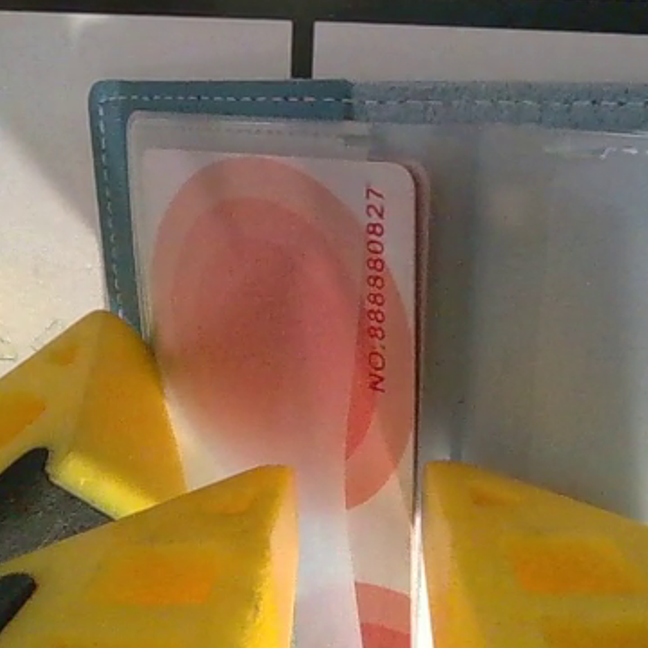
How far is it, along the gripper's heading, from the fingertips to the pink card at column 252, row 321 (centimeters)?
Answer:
Around 2.4 centimeters to go.
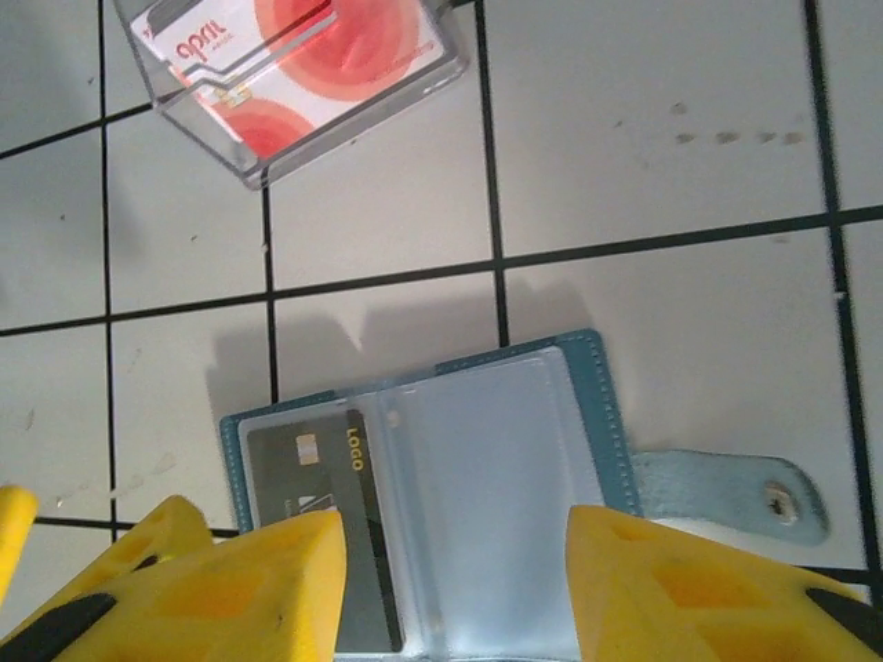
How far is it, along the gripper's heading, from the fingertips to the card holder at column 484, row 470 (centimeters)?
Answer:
Around 7.6 centimeters to go.
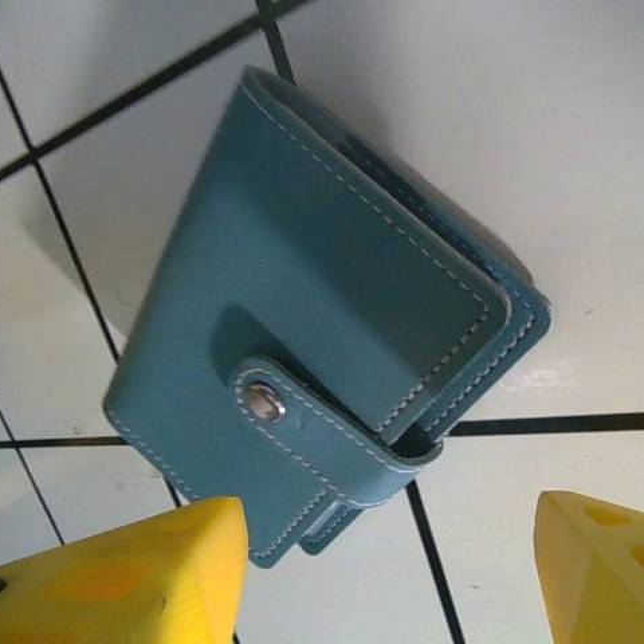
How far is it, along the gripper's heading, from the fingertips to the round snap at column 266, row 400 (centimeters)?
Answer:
Around 3.0 centimeters to go.
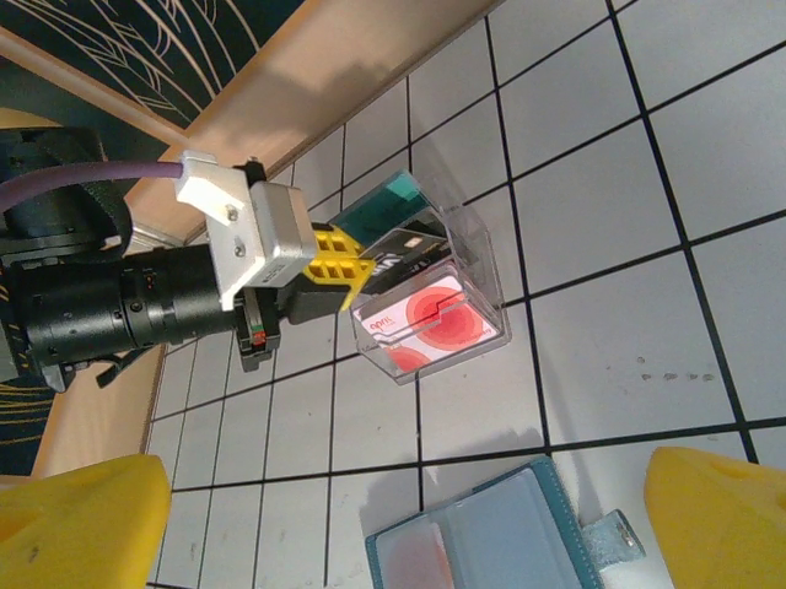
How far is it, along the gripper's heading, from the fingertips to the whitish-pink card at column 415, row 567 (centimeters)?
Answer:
Around 13.6 centimeters to go.
